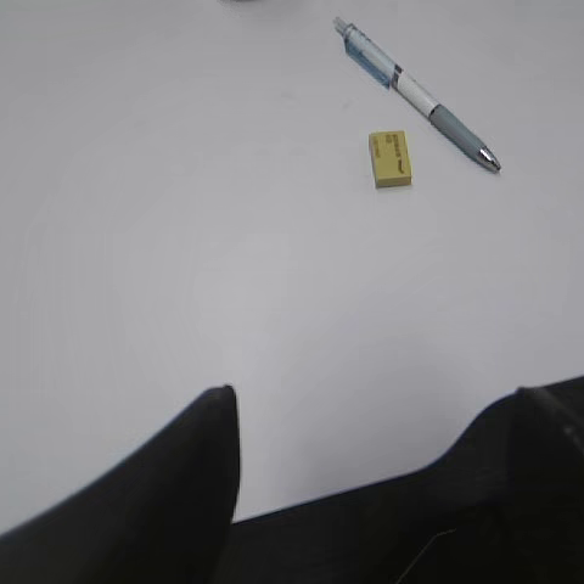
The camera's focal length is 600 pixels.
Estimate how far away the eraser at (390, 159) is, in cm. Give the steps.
Real size ≈ 3.4 cm
Edge pixels: (387, 131), (394, 187)
Size in pixels = √((394 - 387)² + (187 - 131)²) = 56 px
Depth = focal length × real size / size in pixels = 600 × 3.4 / 56 = 36.4 cm
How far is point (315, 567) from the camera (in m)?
0.980
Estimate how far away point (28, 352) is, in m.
0.314
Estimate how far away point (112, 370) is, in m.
0.313
